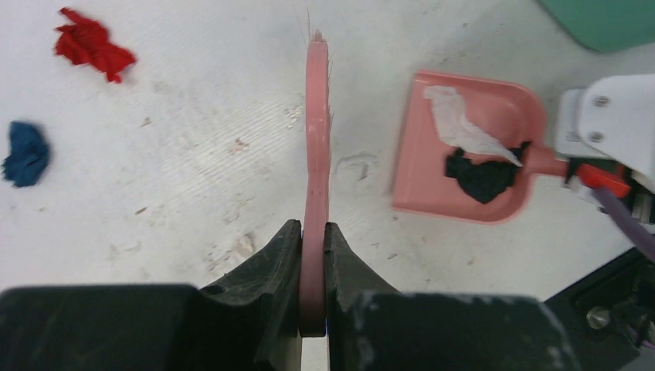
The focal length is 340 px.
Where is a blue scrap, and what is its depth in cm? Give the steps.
Position in the image: (25, 155)
Endpoints: (21, 187), (33, 124)
Size in the image = sqrt((33 - 21)**2 + (187 - 124)**2) = 64 px
Real size ~ 6.4 cm
Depth = focal length * real size / size in the image = 340 * 6.4 / 64 = 34.0 cm
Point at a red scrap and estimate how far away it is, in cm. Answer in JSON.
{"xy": [92, 46], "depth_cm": 31.2}
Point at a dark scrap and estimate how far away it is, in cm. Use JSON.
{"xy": [483, 176], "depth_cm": 34.7}
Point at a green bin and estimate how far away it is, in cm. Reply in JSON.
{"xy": [610, 19], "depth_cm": 32.8}
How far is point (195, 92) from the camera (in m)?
0.338
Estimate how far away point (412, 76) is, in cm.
35.6
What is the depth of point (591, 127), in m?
0.184
